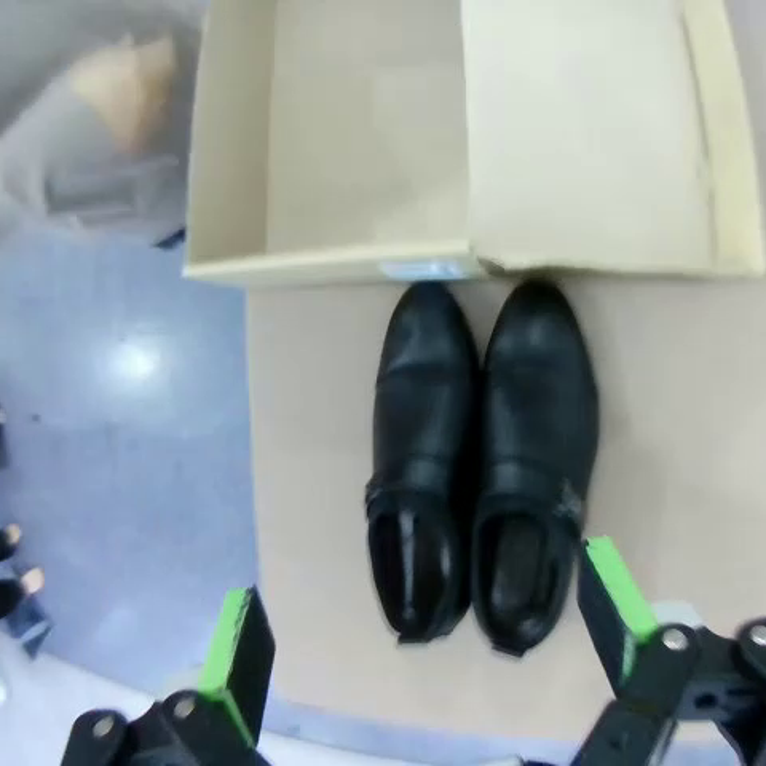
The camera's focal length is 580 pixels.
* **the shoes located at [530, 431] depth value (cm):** 38.5
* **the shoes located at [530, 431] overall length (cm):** 27.3
